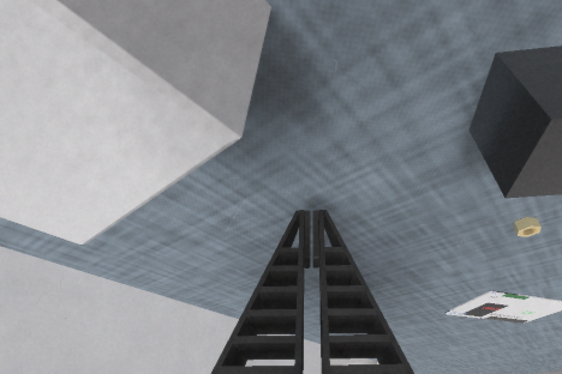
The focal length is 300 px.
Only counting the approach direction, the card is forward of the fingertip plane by 9 mm.
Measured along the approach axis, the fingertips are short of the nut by 6 mm.
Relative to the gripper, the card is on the right.
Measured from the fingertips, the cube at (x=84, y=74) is 97 mm away.
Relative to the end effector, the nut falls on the right.
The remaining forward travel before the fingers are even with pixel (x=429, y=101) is 12 mm.
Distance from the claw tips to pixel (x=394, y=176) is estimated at 37 mm.
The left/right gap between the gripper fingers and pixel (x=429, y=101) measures 37 mm right.
